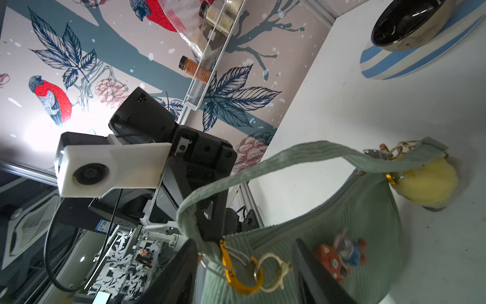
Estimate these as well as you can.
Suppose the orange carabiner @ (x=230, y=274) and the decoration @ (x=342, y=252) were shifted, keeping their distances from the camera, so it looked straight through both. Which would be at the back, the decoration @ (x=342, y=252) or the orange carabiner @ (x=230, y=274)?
the decoration
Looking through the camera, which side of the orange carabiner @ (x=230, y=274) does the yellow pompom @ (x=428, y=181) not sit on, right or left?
left
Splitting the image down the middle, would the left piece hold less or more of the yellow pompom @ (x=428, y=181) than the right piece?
less
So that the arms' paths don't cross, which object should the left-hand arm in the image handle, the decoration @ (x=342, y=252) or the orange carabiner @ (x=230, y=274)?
the orange carabiner
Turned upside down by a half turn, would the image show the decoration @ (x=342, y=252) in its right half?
no
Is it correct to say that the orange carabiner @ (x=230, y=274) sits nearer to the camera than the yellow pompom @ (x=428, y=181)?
yes
